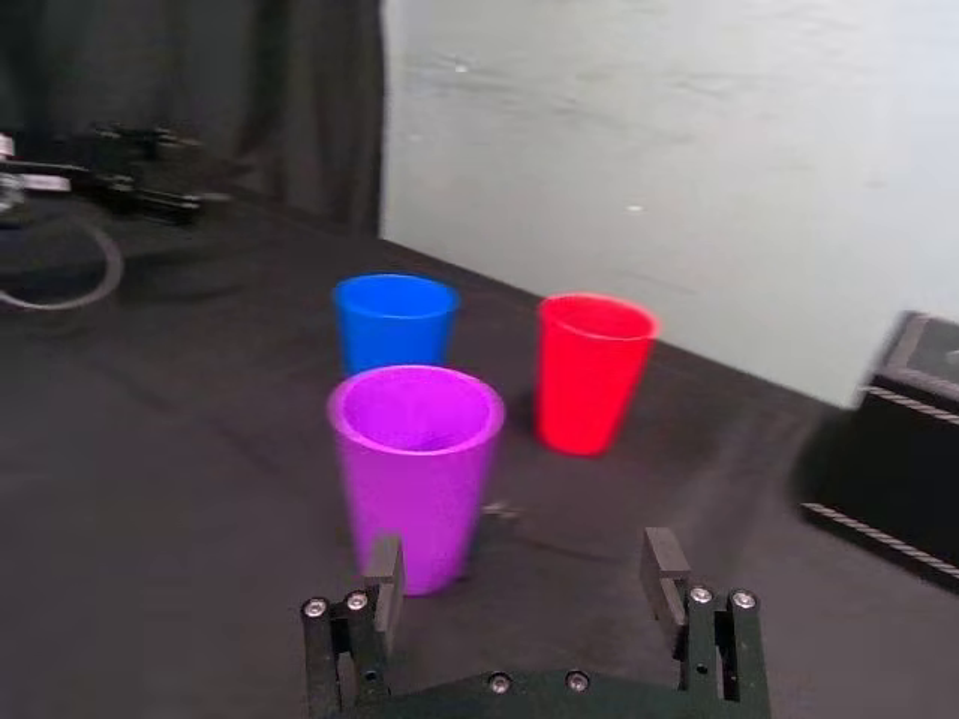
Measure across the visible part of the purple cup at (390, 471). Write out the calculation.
True span: about 5.6 cm
Edges: (339, 458), (481, 496)
Span in pixels = sqrt((481 - 339)^2 + (496 - 458)^2) = 147 px
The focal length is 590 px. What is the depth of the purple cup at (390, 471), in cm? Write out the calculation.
Distance = focal length * true span / span in pixels = 590 * 5.6 / 147 = 22.5 cm
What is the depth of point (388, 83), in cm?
95.1
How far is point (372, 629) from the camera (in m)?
0.15
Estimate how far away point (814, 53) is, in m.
0.62
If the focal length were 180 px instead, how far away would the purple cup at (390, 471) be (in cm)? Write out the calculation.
Distance = focal length * true span / span in pixels = 180 * 5.6 / 147 = 6.9 cm
